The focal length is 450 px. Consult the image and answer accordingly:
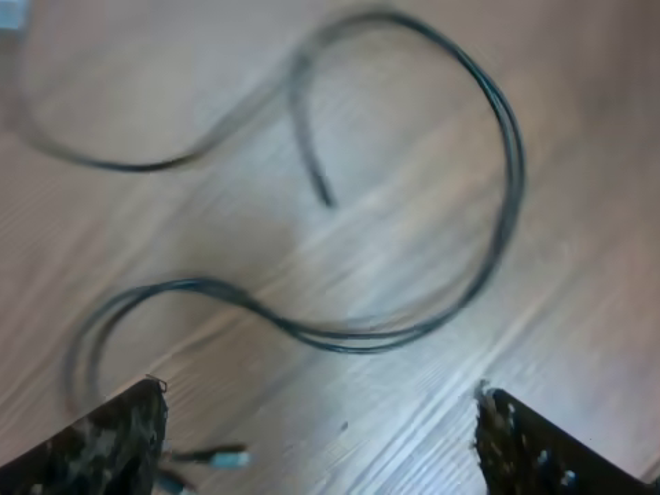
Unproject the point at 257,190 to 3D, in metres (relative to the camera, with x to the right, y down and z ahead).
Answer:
(-0.056, -0.044, 0.348)

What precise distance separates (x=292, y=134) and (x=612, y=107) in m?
0.272

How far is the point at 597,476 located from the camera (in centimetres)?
5.9

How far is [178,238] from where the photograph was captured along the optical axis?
1.127 feet

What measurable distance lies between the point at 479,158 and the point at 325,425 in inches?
9.97

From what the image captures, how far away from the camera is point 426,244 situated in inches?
14.44

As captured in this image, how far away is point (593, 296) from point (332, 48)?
304mm

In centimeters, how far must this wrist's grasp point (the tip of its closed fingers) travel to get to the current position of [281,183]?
27.1

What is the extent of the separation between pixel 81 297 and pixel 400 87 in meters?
0.297

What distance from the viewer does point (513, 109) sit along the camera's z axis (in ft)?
1.205

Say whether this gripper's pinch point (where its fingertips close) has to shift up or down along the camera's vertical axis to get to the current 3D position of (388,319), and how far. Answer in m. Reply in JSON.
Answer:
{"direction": "down", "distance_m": 0.025}

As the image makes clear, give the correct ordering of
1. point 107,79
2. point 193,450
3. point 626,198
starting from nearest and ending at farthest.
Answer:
1. point 107,79
2. point 193,450
3. point 626,198

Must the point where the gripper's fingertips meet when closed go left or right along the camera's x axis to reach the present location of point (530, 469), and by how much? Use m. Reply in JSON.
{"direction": "right", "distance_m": 0.035}

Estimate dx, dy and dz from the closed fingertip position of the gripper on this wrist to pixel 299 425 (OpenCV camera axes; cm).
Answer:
(-2.4, 11.2, 27.0)

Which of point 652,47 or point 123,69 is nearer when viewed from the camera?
point 123,69

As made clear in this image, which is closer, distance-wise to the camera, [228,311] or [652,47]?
[228,311]

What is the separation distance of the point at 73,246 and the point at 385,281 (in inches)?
9.56

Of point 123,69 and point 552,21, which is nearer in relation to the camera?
point 123,69

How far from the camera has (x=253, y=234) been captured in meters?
0.350

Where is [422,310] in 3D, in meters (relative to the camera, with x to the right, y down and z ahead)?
(0.077, 0.052, 0.370)

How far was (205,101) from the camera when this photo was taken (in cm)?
33.9

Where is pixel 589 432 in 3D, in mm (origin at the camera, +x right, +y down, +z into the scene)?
(231, 165, 395)

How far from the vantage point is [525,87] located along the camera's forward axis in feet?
1.205

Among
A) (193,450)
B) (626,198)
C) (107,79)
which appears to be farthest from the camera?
(626,198)

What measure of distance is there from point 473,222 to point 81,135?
12.32 inches

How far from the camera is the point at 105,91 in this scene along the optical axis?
0.330 m

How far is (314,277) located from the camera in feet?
1.173
